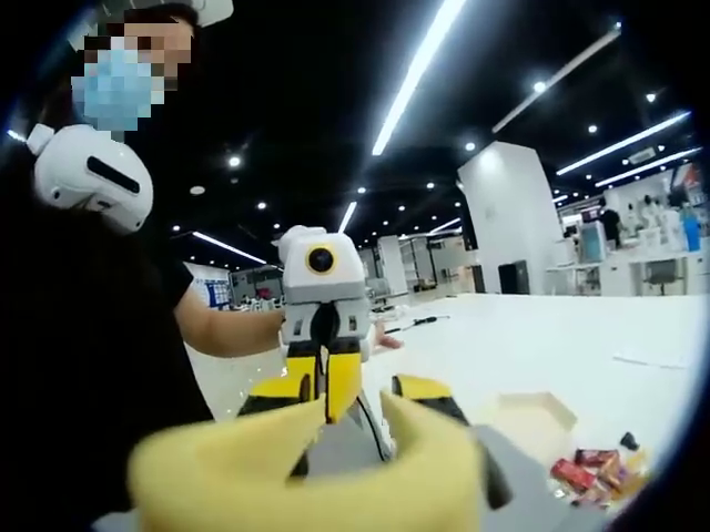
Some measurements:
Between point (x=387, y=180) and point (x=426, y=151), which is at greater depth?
point (x=387, y=180)
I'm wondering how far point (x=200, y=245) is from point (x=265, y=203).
2.18 meters
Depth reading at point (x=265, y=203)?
3.65 meters
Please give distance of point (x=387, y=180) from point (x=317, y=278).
3.76 meters
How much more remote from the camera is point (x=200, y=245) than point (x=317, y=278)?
4.25 meters
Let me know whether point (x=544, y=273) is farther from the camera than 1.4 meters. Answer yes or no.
yes
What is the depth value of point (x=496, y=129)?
2.26 meters
